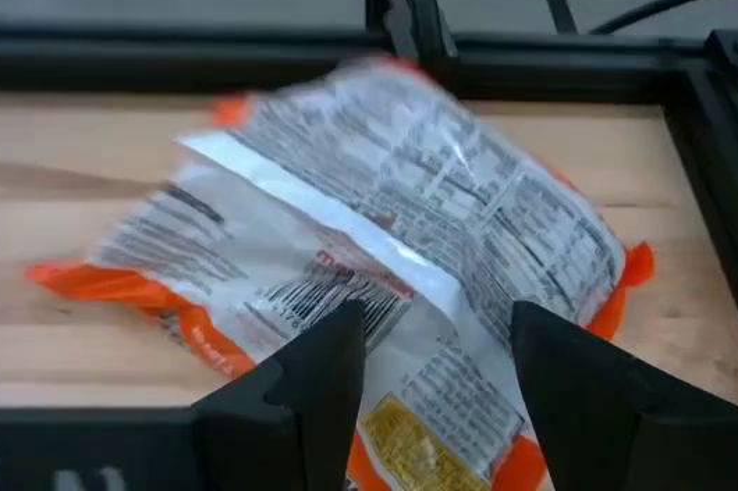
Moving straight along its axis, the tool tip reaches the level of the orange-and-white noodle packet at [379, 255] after 1 cm.
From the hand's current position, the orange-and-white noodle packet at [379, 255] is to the left.
